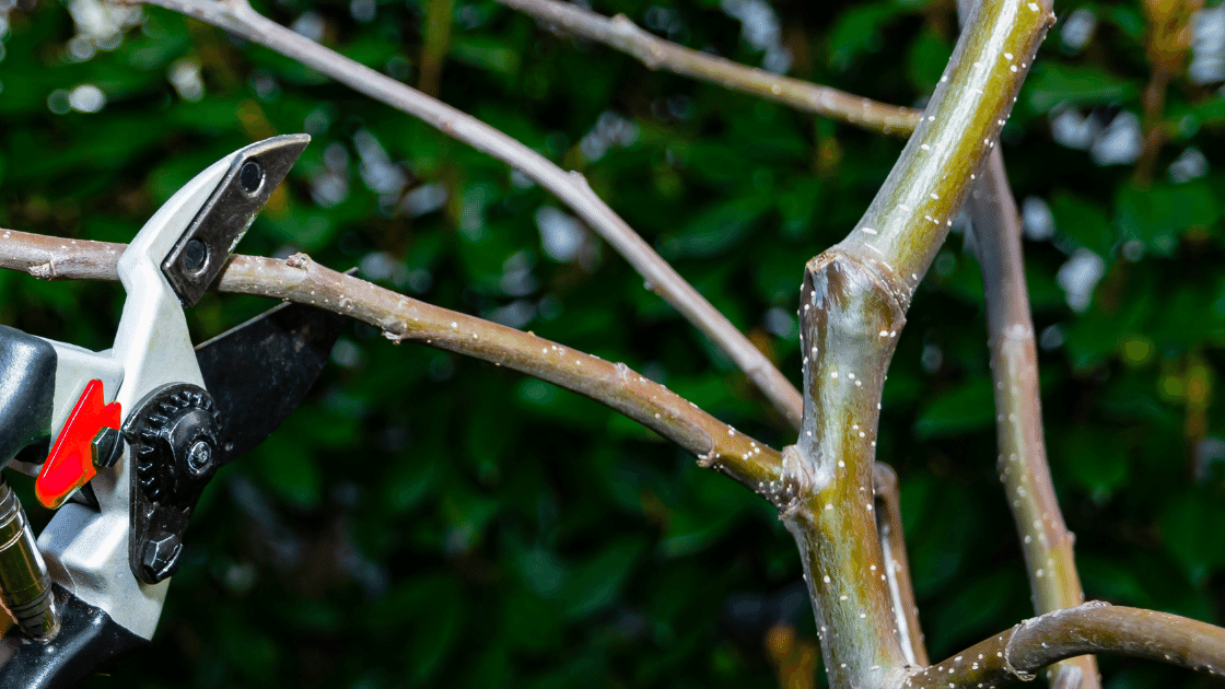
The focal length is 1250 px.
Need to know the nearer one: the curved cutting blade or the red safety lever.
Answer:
the red safety lever
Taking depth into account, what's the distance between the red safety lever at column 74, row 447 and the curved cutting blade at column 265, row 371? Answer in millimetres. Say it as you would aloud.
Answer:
seventy-nine millimetres
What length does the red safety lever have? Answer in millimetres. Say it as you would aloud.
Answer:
thirty-three millimetres
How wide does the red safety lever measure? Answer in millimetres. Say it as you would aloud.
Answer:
twelve millimetres
